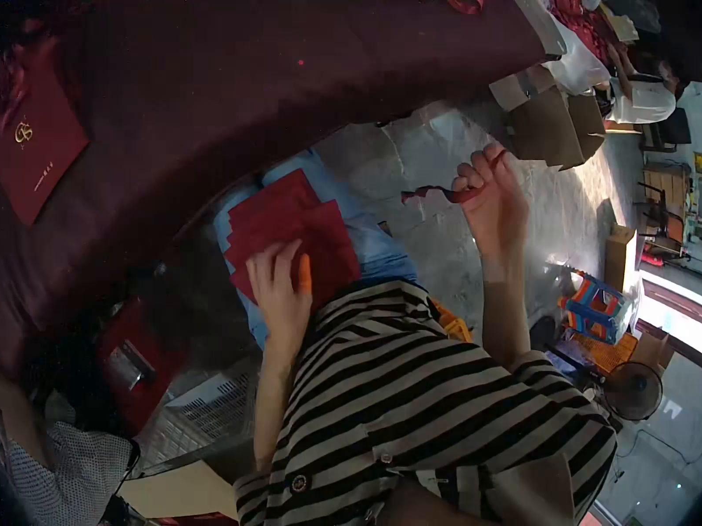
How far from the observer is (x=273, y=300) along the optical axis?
31.9cm

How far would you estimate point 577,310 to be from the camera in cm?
150.6

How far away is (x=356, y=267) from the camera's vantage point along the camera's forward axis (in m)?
0.441

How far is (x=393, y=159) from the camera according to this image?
0.986 m

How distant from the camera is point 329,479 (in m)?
0.177

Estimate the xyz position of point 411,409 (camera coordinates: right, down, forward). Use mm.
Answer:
(52, 128, 206)

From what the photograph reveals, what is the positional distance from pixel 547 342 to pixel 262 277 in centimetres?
216.7

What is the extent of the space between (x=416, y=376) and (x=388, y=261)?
0.256 m

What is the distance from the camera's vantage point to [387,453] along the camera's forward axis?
0.175m

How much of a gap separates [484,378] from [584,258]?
83.45 inches

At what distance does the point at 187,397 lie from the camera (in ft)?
3.314

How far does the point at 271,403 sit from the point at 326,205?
0.301 meters

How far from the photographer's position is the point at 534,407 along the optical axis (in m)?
0.168

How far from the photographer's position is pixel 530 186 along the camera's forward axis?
1.224 m

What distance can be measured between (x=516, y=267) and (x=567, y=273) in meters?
1.859

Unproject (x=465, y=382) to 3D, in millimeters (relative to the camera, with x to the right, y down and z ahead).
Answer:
(106, 111, 215)

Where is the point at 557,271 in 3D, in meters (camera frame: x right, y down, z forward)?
(1.483, 0.055, 1.516)
